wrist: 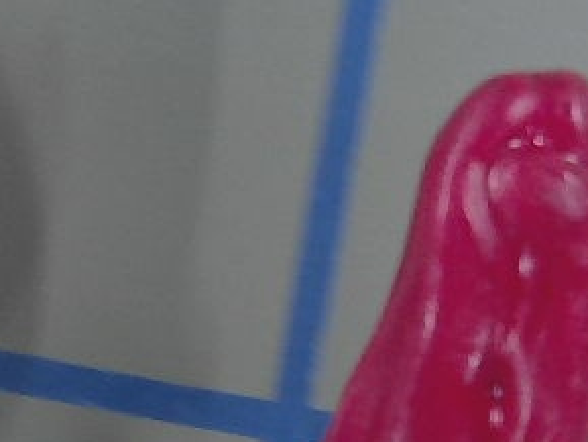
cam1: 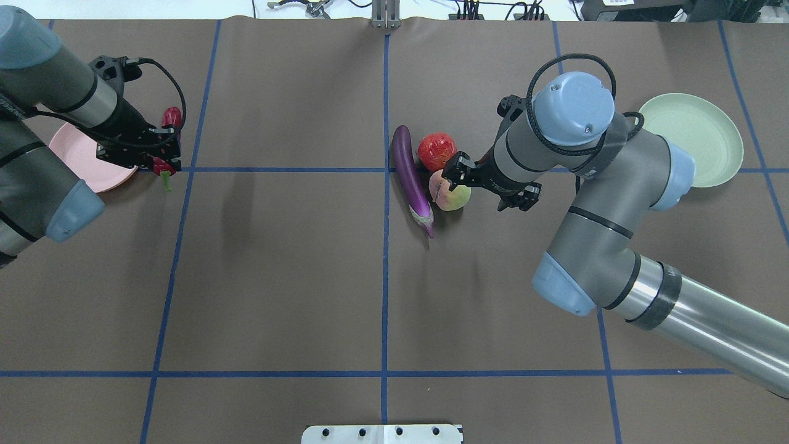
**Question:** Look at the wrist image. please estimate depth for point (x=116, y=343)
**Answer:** 23.2 cm

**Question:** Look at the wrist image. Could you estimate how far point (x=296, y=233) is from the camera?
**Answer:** 23.6 cm

